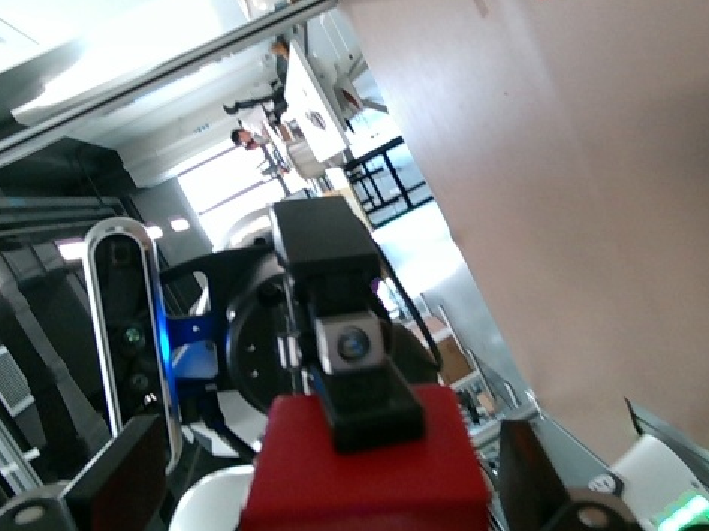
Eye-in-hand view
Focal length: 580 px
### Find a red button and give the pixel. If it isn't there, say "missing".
missing

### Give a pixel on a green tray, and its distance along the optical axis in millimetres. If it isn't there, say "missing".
missing

